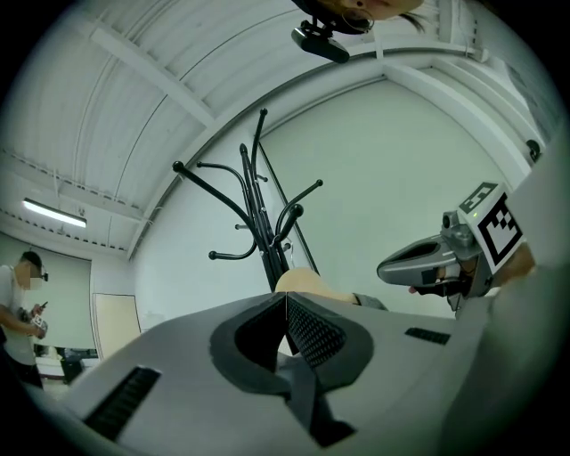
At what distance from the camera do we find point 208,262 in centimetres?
83.5

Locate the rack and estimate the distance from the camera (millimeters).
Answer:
(266, 232), 297 millimeters

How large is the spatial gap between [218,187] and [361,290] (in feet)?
3.820

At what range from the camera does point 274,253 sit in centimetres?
27.9

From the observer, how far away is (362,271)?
606 mm

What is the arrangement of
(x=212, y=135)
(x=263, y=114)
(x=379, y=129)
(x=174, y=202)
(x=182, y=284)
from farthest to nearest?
(x=174, y=202) > (x=212, y=135) > (x=182, y=284) > (x=379, y=129) > (x=263, y=114)

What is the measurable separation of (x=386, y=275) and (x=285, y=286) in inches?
5.75

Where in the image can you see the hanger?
(308, 283)

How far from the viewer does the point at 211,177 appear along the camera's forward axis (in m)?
1.062

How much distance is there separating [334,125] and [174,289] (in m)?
2.057

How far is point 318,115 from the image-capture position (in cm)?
94.4

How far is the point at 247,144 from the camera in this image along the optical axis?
3.075 ft

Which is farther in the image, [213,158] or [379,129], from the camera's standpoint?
[213,158]

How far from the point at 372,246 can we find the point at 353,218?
179mm

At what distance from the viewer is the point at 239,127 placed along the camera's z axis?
1083 millimetres

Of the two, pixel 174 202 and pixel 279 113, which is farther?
pixel 174 202

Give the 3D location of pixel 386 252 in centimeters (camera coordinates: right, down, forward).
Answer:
(50.6, 12.3, 57.4)

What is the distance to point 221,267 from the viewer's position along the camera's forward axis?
76.0cm

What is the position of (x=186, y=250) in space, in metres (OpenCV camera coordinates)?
(-0.866, 0.200, 1.012)
